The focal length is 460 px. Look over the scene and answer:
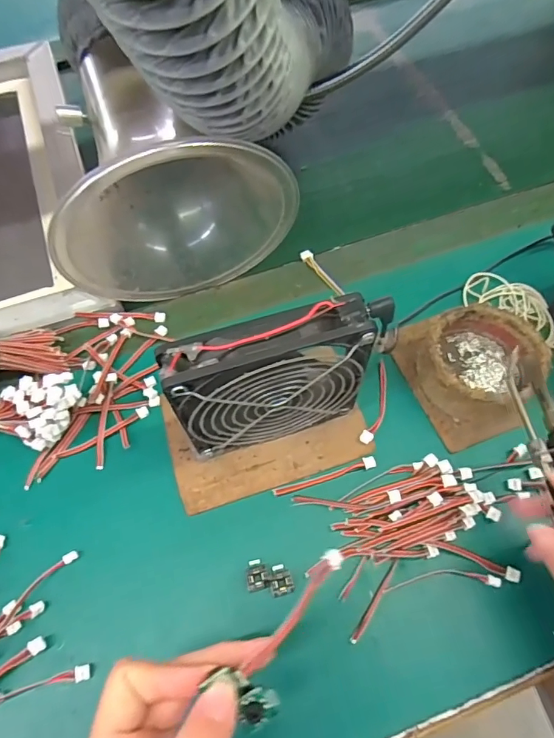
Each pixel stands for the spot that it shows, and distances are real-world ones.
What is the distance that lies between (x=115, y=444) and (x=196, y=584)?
118 millimetres

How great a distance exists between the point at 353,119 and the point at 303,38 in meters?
0.20

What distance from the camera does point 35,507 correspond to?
1.070 feet

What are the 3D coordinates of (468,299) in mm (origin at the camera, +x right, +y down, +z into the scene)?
(166, -60, 397)

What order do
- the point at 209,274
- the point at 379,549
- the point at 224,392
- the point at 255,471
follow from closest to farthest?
the point at 224,392, the point at 379,549, the point at 255,471, the point at 209,274

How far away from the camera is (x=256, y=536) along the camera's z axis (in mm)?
312

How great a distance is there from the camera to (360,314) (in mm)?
244

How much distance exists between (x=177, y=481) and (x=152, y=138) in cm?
25.9

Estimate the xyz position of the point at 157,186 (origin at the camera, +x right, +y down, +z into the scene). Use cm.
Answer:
(-9.9, -15.3, 38.2)

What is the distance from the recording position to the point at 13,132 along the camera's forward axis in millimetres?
521

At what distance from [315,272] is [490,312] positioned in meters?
0.15

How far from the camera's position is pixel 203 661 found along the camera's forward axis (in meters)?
0.20

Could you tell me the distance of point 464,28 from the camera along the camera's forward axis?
0.64 meters

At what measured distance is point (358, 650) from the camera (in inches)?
12.42

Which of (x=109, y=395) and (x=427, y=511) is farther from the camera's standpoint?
(x=109, y=395)

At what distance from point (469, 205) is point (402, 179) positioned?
7.2cm

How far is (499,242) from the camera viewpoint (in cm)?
42.2

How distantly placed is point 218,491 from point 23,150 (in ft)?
1.47

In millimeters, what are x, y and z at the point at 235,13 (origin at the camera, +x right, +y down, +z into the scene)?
(-19, -162, 209)

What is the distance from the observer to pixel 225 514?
319 millimetres

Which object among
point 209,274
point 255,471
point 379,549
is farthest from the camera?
point 209,274

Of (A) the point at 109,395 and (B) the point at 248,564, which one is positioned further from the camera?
(A) the point at 109,395

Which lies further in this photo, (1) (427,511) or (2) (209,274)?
(2) (209,274)
